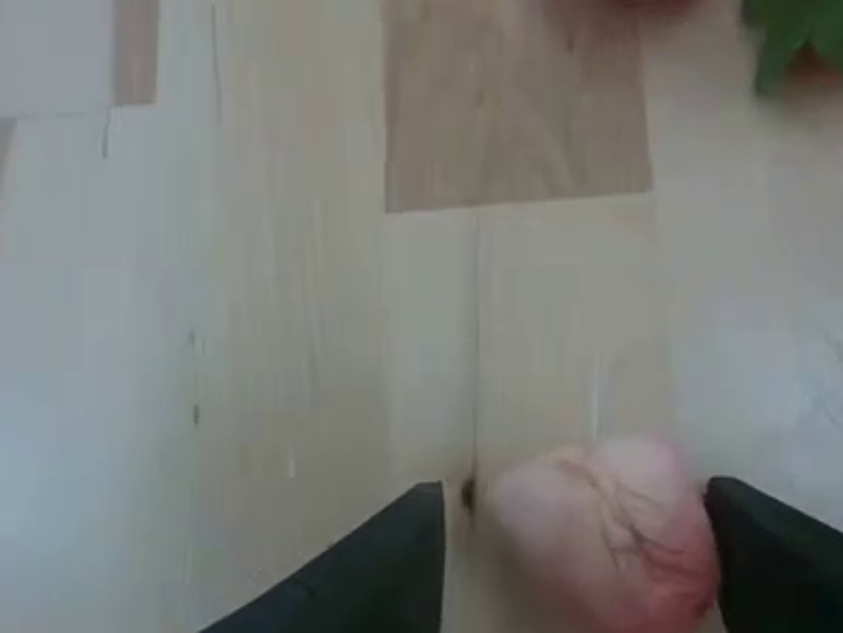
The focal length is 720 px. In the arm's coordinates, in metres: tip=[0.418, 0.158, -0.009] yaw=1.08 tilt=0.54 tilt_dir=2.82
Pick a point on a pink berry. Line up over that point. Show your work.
Pink berry: at (605, 537)
Where the gripper would land: (580, 506)
Error right in the image ≈ 0.003 m
Error up in the image ≈ -0.004 m
Image right, in the arm's axes = (cos(yaw), sin(yaw)) = (cos(1.08), sin(1.08)) = (0.471, 0.882)
Image up, in the arm's axes = (-sin(yaw), cos(yaw)) = (-0.882, 0.471)
Move = error right × image right + error up × image up = 0.003 × (0.471, 0.882) + (-0.004) × (-0.882, 0.471) = (0.005, 0.001) m
New position = tip + move = (0.418, 0.158) + (0.005, 0.001) = (0.423, 0.159) m
Length of the move = √(0.005² + 0.001²) = 0.005 m
Lined up to begin with (within 0.02 m)? 0.005 < 0.02, so yes
